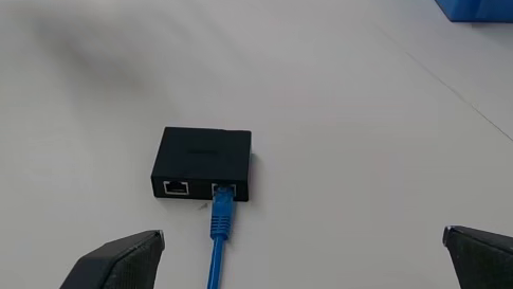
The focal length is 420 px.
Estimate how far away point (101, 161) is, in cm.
25.4
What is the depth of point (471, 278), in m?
0.09
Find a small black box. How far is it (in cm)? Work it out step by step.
Pixel: (199, 159)
Opposite edges: (155, 161), (249, 166)
Apparent size = sqrt((249 - 155)^2 + (166 - 161)^2) = 94 px
Real size ≈ 5.2 cm
Depth = focal length * real size / apparent size = 420 * 5.2 / 94 = 23.2 cm
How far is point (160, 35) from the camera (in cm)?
35.4
